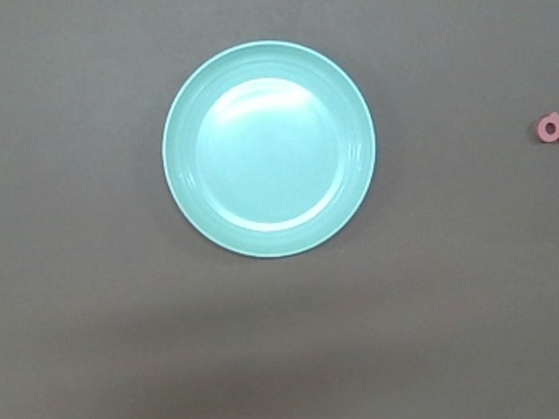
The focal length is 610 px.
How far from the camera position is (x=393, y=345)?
623 millimetres

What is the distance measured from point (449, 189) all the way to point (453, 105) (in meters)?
0.08

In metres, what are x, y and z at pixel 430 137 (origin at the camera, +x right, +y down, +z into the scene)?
(0.146, -0.068, 0.608)

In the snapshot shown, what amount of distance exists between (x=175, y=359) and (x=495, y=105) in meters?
0.41

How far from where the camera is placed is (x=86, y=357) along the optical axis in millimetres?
598

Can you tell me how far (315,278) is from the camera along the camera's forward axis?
2.002 ft

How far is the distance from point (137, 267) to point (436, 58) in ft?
1.16

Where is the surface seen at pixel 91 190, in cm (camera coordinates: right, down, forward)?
(-18.5, -1.8, 58.4)

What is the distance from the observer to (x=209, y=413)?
0.61 meters

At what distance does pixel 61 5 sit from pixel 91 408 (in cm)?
39.9

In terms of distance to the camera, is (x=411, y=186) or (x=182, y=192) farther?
(x=411, y=186)

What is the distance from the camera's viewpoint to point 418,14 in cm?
59.6

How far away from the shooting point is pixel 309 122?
23.31 inches

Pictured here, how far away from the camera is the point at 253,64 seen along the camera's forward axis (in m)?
0.58

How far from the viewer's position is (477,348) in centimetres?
63.0

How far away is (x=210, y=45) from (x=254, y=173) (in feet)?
0.41

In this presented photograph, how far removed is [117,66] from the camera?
0.58 metres

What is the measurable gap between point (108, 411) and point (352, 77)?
0.42 metres

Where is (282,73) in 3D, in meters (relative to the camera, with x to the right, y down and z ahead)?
(0.002, -0.126, 0.583)
